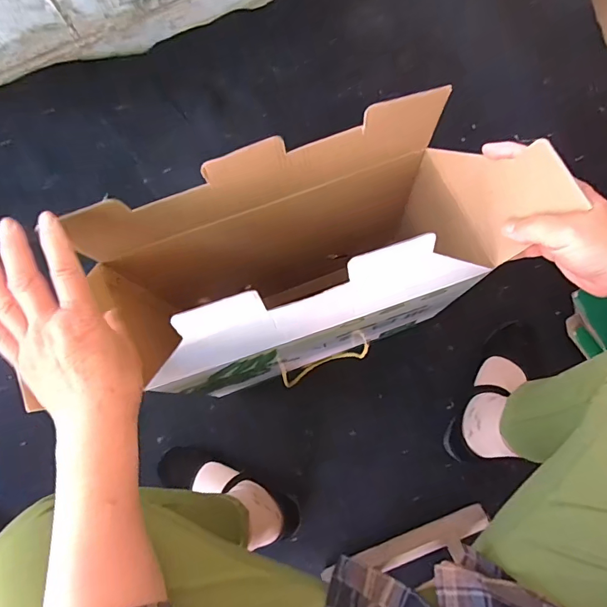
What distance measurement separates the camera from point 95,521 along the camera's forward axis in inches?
11.03

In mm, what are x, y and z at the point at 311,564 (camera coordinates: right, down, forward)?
(12, 416, 683)

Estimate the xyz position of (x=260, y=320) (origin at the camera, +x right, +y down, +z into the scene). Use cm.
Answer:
(-3.5, 1.4, 34.8)

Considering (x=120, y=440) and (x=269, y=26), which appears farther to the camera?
(x=269, y=26)

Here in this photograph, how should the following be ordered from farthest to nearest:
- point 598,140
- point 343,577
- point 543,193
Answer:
1. point 598,140
2. point 343,577
3. point 543,193

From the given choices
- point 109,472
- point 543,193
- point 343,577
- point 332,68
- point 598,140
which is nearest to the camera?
point 109,472

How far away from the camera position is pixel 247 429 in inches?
29.51

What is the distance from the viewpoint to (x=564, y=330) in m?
0.712

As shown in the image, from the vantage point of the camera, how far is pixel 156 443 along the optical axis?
2.420 feet

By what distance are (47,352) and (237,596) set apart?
0.253 meters

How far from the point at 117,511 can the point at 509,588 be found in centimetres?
31.9

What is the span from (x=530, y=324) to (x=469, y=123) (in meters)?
0.388

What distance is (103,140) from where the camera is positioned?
2.734 ft

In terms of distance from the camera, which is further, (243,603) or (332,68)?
(332,68)

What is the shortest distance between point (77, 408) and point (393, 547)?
1.889 feet

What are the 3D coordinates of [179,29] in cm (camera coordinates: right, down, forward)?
(-24.3, -53.7, 83.9)

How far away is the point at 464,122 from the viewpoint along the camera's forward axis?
0.808m

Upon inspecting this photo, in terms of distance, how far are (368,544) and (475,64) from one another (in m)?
0.850

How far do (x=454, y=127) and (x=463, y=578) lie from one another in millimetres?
739

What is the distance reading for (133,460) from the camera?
0.308 meters

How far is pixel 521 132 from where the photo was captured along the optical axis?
0.758 metres

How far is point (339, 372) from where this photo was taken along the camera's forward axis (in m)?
0.742

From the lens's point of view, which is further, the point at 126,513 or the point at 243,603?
the point at 243,603
